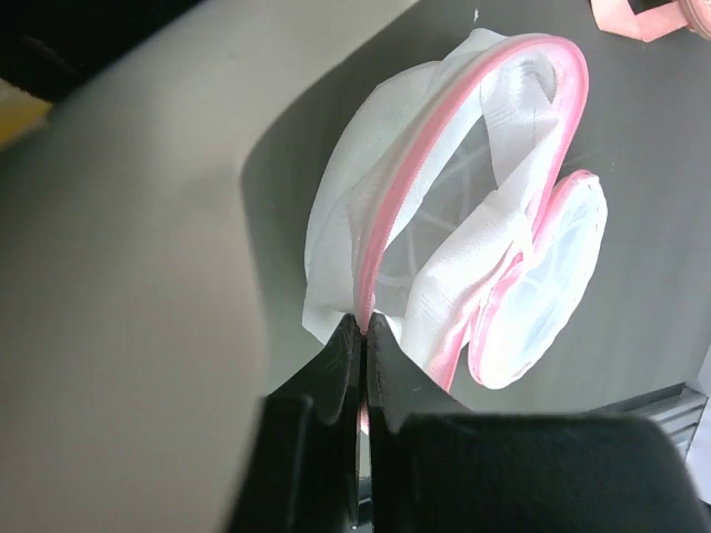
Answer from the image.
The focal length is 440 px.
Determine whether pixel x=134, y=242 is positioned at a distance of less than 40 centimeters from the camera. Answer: yes
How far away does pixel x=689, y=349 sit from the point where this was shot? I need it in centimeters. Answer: Around 53.6 centimeters.
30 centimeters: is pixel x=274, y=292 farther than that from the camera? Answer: no
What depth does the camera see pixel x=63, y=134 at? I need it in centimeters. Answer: I'd estimate 16.1 centimeters.
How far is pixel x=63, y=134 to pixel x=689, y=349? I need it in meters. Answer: Looks like 0.661 meters.
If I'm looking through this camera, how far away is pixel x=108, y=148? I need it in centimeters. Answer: It's roughly 16.9 centimeters from the lens.
